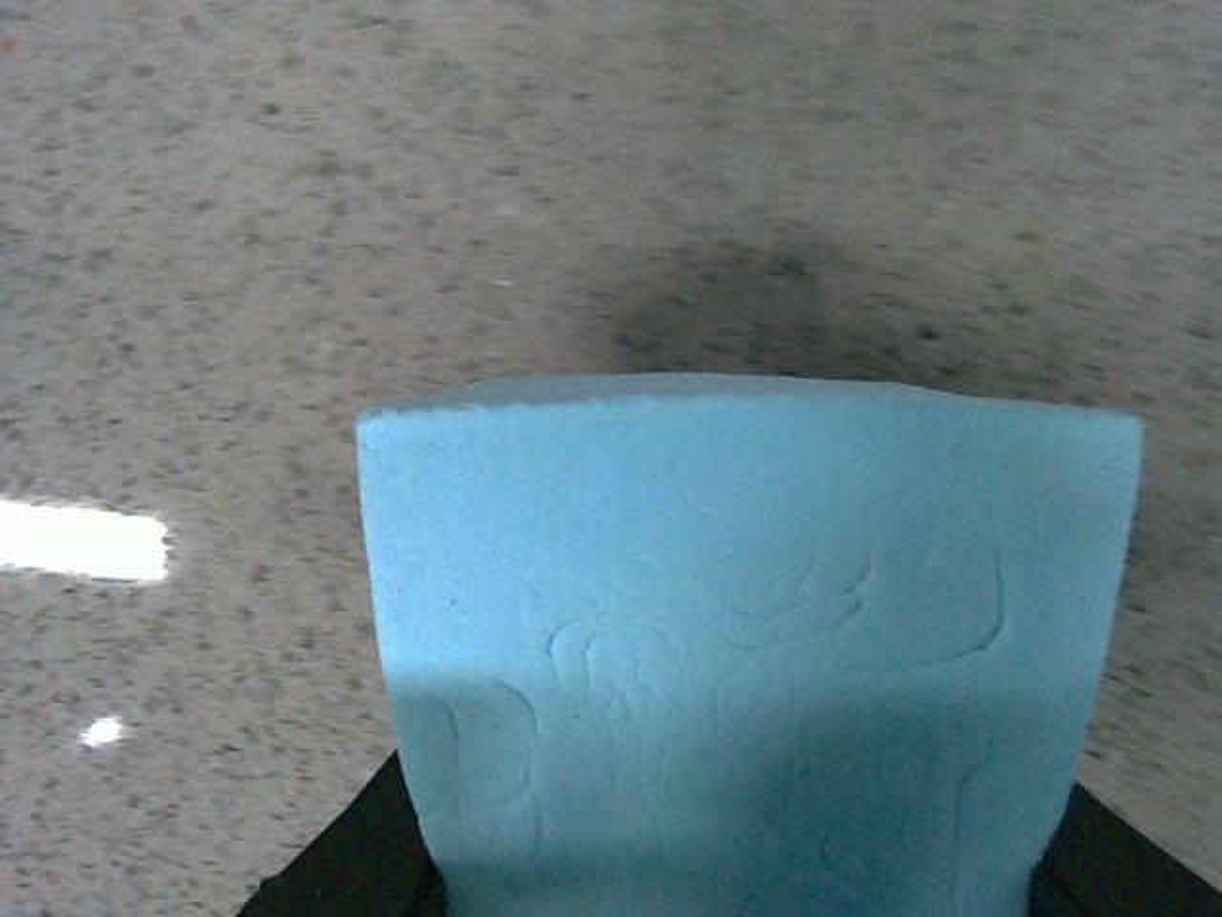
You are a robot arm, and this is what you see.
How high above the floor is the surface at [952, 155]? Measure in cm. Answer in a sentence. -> Measured up from the floor, the surface at [952, 155] is at 0.0 cm.
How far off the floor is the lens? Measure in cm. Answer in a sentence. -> The lens's height over the floor is 13.7 cm.
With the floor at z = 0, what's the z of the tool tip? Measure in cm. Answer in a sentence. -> The fingertips are 4.0 cm off the floor.
